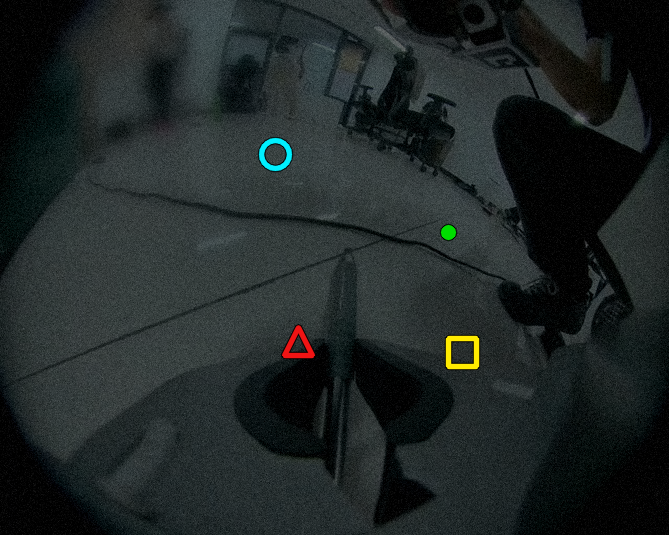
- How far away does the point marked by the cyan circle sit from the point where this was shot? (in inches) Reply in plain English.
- The point marked by the cyan circle sits about 14.4 in away.
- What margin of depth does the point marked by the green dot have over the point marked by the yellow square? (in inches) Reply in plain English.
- Looks like 8.2 in.
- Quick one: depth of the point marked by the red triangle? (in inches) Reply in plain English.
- It's roughly 4.2 in from the lens.
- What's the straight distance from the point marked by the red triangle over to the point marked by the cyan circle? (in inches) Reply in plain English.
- 18.4 in
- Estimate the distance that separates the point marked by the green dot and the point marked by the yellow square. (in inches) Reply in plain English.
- Estimated: 12.0 in.
